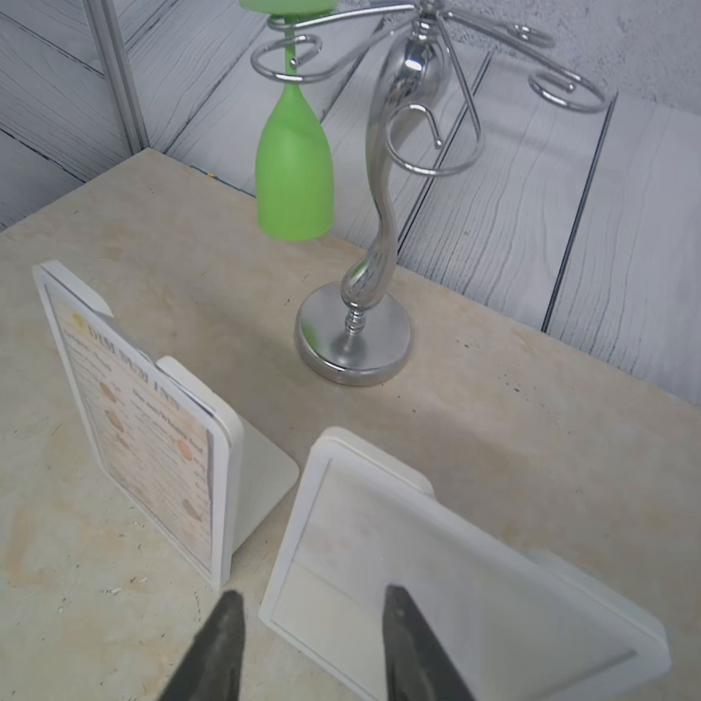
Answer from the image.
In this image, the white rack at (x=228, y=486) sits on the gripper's left.
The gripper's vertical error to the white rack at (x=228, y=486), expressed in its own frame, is 6 cm down.
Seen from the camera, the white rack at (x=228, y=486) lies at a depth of 22 cm.
